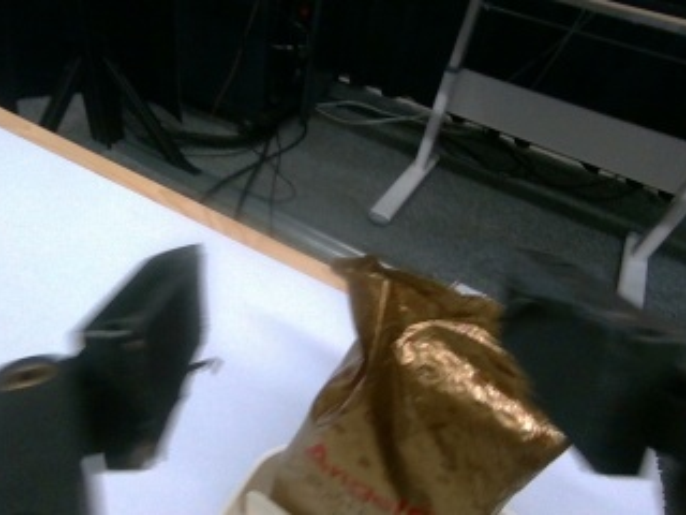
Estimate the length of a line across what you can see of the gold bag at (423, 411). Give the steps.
Real size ≈ 7.9 cm
Edges: (326, 384), (561, 450)
Size in pixels = √((561 − 326)² + (450 − 384)²) = 244 px
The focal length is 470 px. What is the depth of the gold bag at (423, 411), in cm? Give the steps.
Depth = focal length × real size / size in pixels = 470 × 7.9 / 244 = 15.2 cm
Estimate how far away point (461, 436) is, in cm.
15.3
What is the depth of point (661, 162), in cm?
134.0
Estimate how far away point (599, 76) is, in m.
1.499
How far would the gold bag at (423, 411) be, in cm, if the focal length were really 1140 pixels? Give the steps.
Depth = focal length × real size / size in pixels = 1140 × 7.9 / 244 = 36.9 cm
